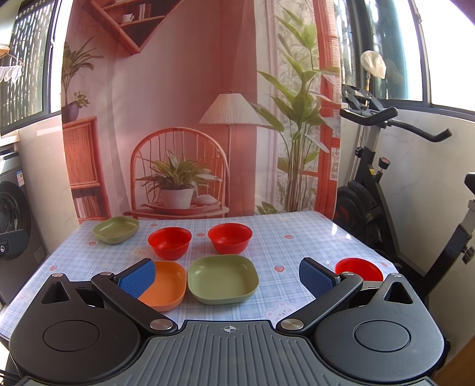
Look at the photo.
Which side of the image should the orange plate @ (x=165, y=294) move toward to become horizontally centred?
right
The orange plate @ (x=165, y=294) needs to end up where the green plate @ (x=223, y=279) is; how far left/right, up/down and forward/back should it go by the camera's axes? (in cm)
right: 12.4, then up: 2.3, then forward: 4.8
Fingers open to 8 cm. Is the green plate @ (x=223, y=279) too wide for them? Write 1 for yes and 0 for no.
1
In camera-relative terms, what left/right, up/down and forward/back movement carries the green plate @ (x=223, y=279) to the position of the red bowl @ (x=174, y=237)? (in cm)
left: 14.3, then up: 7.8, then forward: 13.0
